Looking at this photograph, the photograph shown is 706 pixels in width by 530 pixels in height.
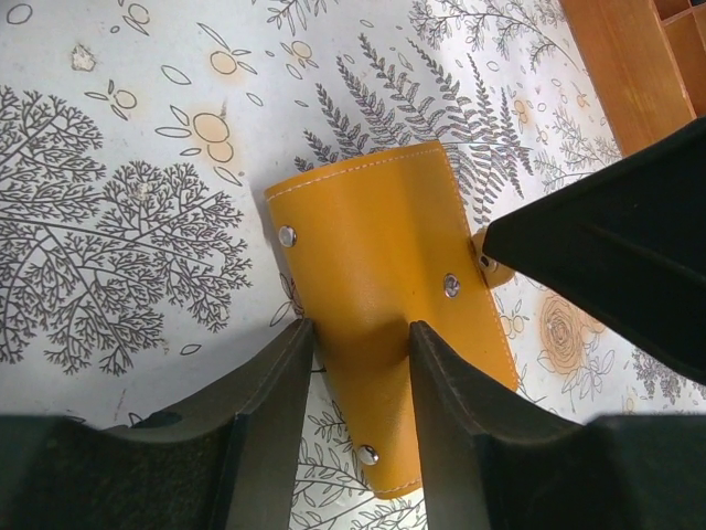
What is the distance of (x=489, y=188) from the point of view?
228 mm

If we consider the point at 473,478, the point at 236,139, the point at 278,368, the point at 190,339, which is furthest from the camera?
the point at 236,139

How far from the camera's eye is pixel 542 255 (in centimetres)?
14.9

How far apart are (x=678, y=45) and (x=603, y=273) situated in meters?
0.31

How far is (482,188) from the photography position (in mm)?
225

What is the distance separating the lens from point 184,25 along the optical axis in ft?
0.49

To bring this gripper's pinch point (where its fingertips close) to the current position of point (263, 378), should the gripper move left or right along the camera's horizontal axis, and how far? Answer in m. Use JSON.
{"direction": "left", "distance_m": 0.021}

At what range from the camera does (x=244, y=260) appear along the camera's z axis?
14.6 centimetres

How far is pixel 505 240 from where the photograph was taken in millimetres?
160

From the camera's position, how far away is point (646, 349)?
0.405 ft

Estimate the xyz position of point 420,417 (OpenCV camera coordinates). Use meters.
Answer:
(0.017, 0.038, 0.118)

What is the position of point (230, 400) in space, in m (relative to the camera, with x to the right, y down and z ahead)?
(-0.022, 0.024, 0.085)

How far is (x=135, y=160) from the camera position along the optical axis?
0.13 metres

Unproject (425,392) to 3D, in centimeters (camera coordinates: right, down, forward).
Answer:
(1.7, 2.9, 10.9)

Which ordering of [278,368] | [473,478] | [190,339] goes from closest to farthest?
[473,478] < [278,368] < [190,339]

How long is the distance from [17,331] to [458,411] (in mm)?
100

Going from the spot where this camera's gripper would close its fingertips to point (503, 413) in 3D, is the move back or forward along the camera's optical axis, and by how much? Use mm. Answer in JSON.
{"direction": "back", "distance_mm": 72}

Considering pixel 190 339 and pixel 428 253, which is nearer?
pixel 190 339

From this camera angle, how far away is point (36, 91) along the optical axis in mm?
121

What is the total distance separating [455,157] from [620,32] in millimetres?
180

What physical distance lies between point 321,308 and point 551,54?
247 millimetres

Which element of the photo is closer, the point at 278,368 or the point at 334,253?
the point at 278,368

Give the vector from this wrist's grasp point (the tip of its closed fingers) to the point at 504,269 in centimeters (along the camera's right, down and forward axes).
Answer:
(5.3, -1.8, 2.3)

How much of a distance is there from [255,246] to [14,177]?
0.06 meters

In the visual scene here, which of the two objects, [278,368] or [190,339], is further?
[190,339]

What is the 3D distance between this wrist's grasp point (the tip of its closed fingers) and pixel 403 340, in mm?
14

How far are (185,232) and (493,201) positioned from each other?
149 millimetres
